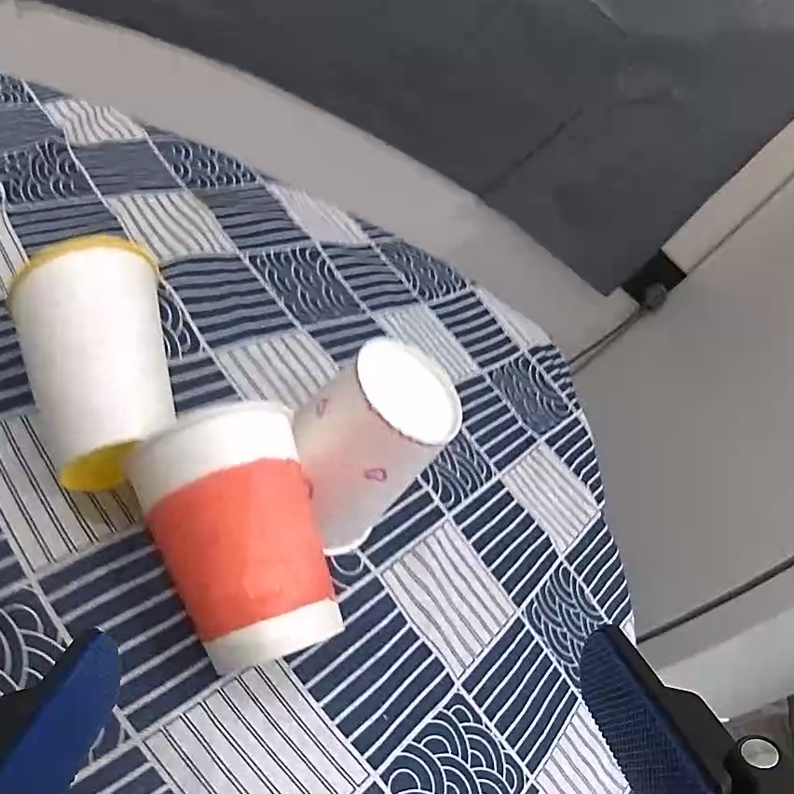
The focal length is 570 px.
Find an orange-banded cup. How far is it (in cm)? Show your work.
Location: (222, 485)
Edge pixels: (197, 411), (282, 656)
Span in pixels = sqrt((282 - 197)^2 + (656 - 411)^2) = 259 px
Physical span ≈ 9.0 cm
Distance = focal length * physical span / span in pixels = 570 * 9.0 / 259 = 19.8 cm
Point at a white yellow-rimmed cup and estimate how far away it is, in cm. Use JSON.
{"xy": [82, 305], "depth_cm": 20.2}
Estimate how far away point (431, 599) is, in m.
0.30
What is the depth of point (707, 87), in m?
0.48
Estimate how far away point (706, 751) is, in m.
0.06
